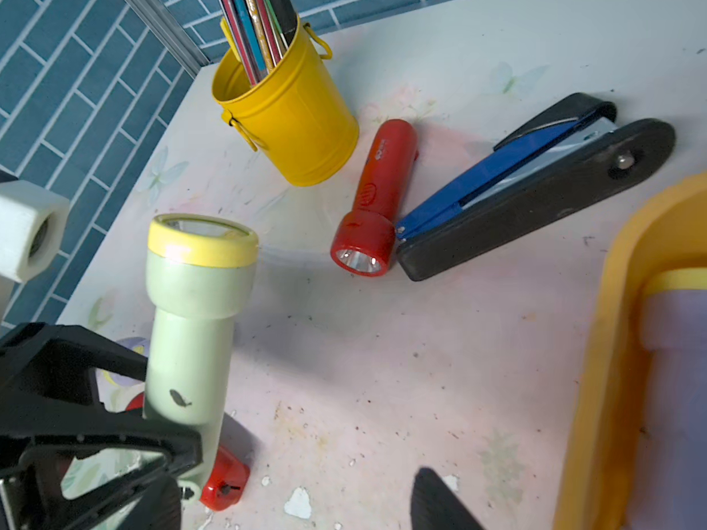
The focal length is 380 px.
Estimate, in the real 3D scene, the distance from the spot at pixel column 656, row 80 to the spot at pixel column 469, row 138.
4.6in or so.
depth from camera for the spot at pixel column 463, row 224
Looks like 10.5in.
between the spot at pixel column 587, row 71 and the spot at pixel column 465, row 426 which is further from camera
It would be the spot at pixel column 587, row 71.
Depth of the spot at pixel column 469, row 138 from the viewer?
I'd estimate 13.6in.
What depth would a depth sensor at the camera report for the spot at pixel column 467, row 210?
10.6in or so.
